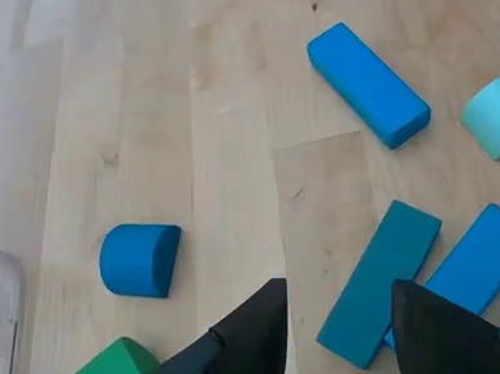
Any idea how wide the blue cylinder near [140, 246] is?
Around 3.5 cm across.
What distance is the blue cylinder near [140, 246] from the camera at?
Somewhere near 19.9 cm.
